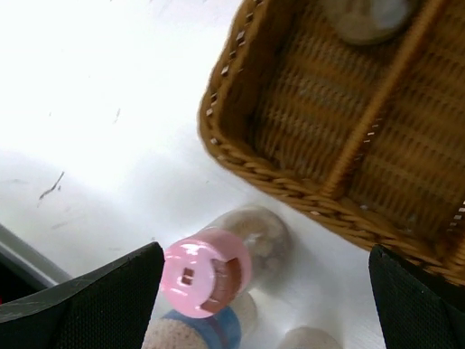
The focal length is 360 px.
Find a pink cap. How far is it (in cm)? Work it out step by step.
Position in the image: (208, 268)
Edge pixels: (164, 293), (248, 251)
Apparent size = sqrt((248 - 164)^2 + (293 - 251)^2) = 94 px
Physical size: about 5.4 cm
Distance = focal length * physical size / apparent size = 360 * 5.4 / 94 = 20.7 cm
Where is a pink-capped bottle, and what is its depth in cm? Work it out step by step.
Position in the image: (239, 252)
Edge pixels: (205, 228), (243, 290)
Apparent size = sqrt((243 - 205)^2 + (290 - 228)^2) = 73 px
Physical size: about 4.4 cm
Distance = focal length * physical size / apparent size = 360 * 4.4 / 73 = 21.7 cm
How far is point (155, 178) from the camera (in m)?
0.318
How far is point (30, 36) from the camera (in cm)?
33.7
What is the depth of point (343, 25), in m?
0.247
